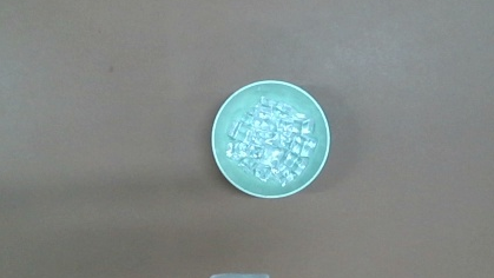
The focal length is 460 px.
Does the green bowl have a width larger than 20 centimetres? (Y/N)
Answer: N.
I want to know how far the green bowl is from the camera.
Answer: 54.2 centimetres.
